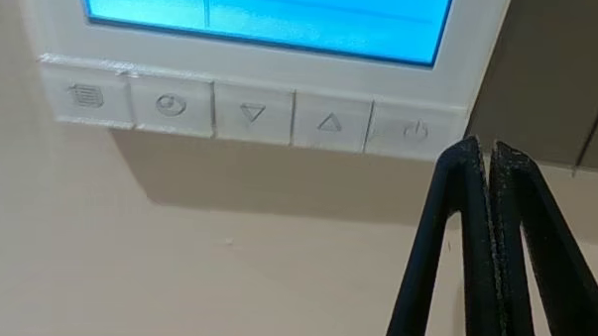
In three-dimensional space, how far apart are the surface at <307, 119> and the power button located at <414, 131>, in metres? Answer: roughly 0.023 m
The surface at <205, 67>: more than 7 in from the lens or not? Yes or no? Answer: no
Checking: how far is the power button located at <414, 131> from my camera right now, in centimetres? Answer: roughly 13.9 cm
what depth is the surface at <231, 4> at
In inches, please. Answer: roughly 4.9 in
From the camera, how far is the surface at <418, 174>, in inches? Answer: roughly 6.7 in
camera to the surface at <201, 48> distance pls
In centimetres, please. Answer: roughly 13.1 cm
